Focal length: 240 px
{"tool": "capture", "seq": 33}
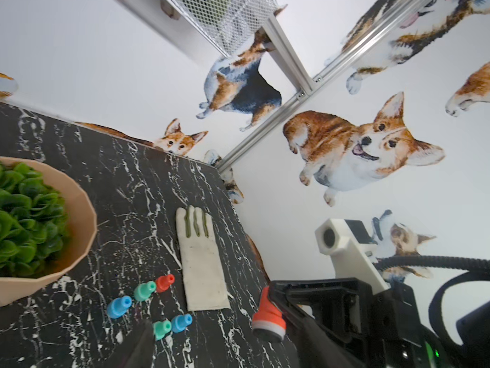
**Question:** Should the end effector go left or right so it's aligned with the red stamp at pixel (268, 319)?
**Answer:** Right.

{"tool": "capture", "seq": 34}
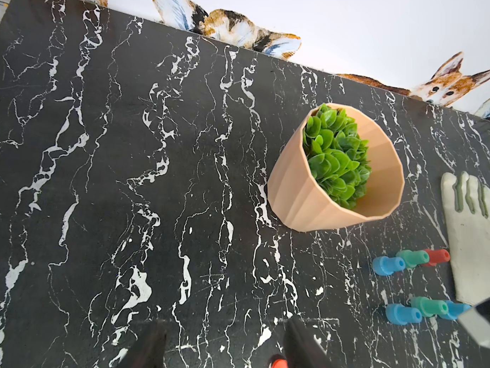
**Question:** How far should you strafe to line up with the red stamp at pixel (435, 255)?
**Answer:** 324 millimetres right.

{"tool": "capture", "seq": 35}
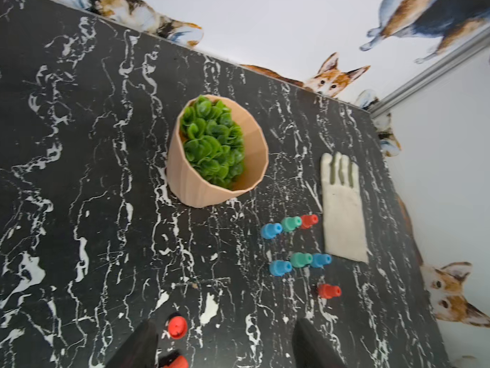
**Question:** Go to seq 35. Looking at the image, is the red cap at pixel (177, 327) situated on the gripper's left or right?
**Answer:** Left.

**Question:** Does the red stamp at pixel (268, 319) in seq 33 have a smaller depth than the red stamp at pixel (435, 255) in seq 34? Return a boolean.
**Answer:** True

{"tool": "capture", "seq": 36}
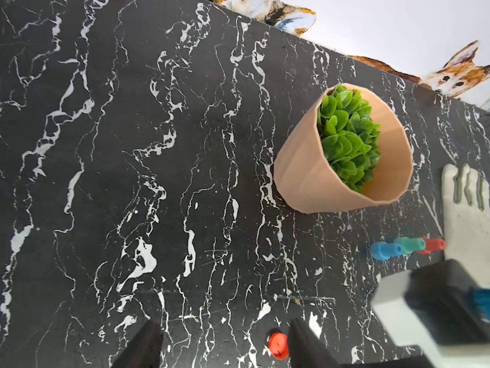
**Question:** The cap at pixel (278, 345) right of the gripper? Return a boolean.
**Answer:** True

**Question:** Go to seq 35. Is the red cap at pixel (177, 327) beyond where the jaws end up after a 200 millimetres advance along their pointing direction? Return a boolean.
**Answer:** False

